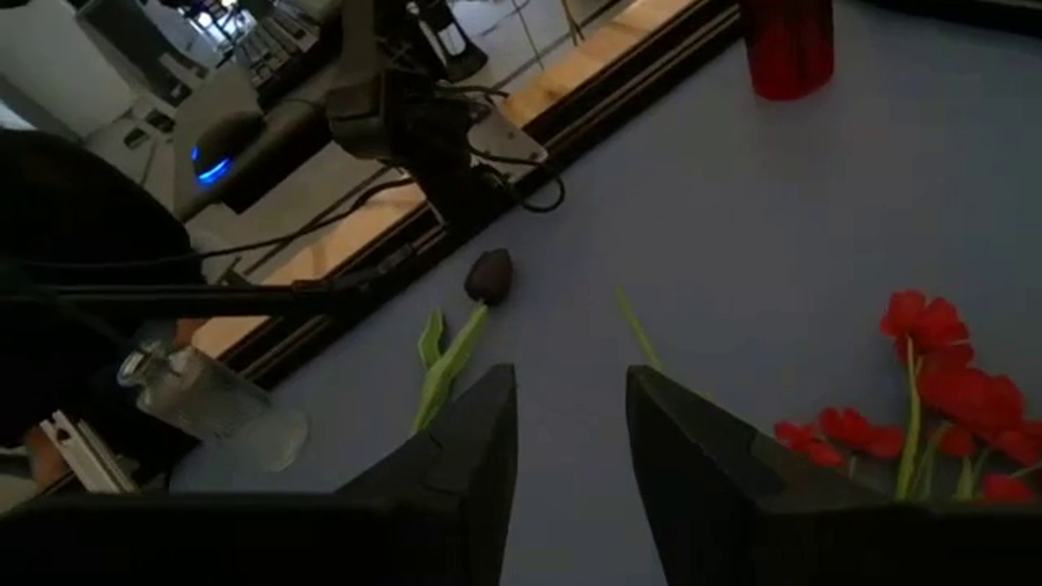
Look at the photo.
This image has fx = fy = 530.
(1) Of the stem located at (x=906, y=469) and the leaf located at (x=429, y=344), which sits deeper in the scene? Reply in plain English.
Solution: Between the leaf located at (x=429, y=344) and the stem located at (x=906, y=469), the one that lies farther from the camera is the leaf.
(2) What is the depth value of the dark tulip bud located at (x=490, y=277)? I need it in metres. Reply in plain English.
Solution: The dark tulip bud located at (x=490, y=277) sits 0.405 m from the camera.
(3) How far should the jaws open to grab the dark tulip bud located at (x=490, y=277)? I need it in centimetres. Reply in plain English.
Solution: The breadth of the dark tulip bud located at (x=490, y=277) is about 3.4 cm.
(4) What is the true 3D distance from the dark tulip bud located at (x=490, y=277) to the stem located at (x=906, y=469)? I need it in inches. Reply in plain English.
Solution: From the dark tulip bud located at (x=490, y=277) to the stem located at (x=906, y=469) it is 10.9 in.
